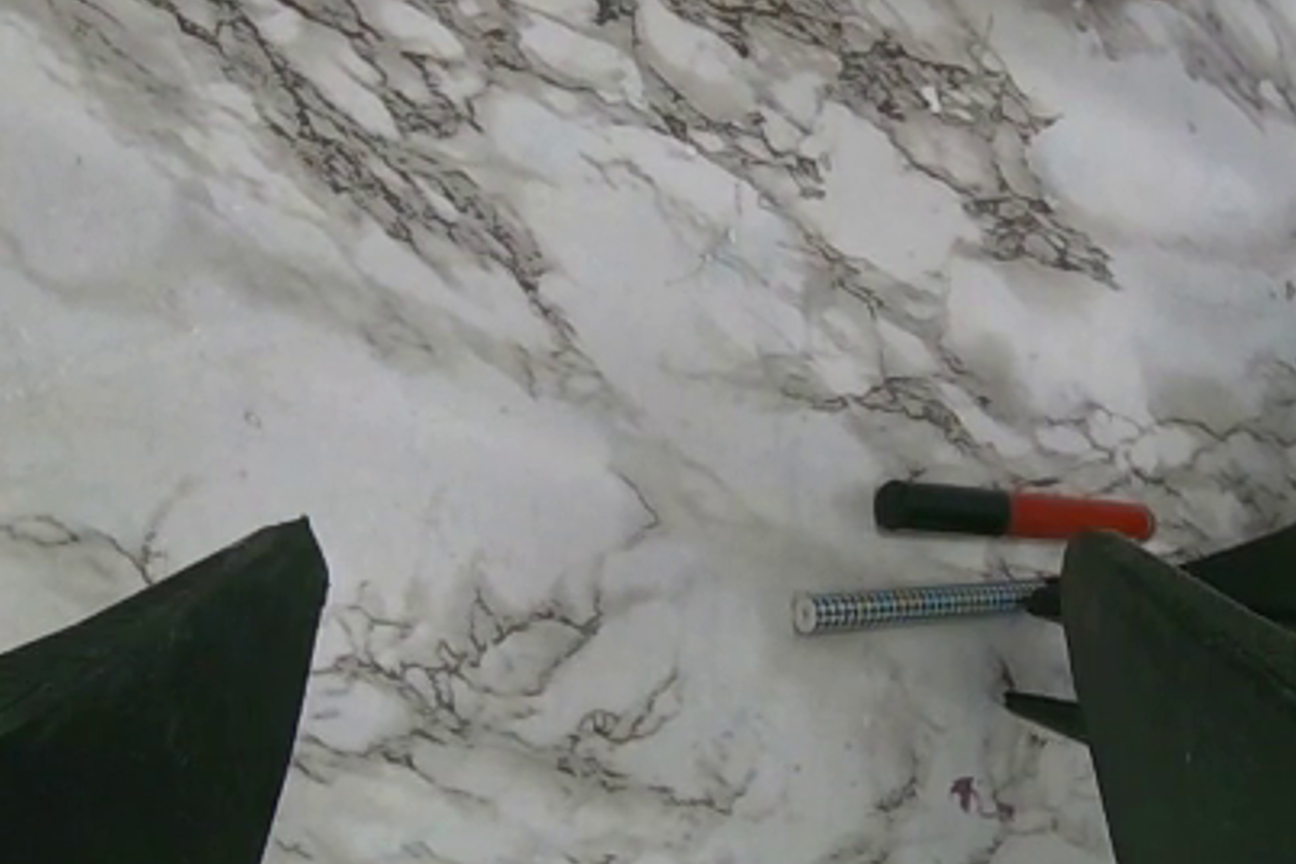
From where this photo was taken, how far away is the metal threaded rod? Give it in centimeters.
31.3
